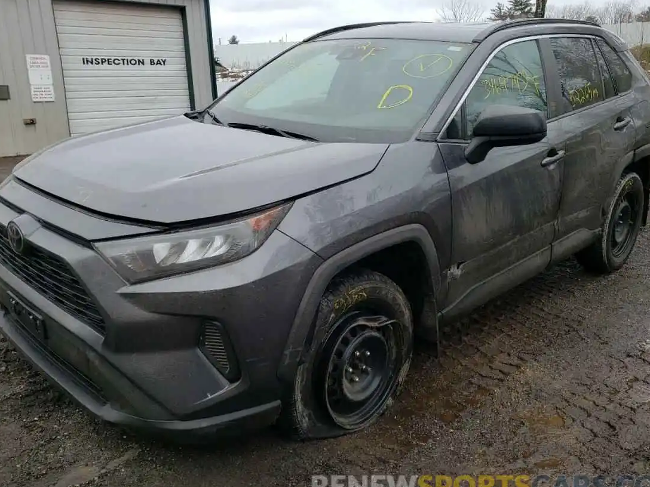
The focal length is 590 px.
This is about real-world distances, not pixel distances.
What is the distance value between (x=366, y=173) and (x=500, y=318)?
198 centimetres

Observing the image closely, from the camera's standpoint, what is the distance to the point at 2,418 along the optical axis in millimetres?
2740

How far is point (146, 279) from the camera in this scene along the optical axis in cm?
204

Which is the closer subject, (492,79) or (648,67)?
(492,79)

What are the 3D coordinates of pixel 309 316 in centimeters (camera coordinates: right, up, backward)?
(-6, -27, -223)

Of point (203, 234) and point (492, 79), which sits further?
point (492, 79)

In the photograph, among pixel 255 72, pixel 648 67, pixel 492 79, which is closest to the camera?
pixel 492 79

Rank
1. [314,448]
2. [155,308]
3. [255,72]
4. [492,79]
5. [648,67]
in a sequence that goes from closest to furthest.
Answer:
[155,308]
[314,448]
[492,79]
[255,72]
[648,67]

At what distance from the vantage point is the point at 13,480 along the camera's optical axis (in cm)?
235

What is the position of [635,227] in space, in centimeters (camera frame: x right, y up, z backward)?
(255, 13, -488)

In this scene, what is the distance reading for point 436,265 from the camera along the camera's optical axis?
279 cm

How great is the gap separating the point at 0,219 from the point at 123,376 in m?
1.07

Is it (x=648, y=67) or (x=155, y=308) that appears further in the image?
(x=648, y=67)

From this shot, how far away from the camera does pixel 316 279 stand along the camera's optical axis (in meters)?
2.22

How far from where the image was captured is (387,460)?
2.53 m

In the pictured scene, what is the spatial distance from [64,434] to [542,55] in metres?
3.36

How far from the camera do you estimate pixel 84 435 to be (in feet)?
8.63

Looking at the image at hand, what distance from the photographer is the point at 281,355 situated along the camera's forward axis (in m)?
2.19

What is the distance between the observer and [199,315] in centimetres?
203

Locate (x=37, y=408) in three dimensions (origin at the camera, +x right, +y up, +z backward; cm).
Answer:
(-136, -78, -281)

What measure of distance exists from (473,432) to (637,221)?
302cm

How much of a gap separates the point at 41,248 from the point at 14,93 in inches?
449

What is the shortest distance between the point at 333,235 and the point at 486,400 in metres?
1.35
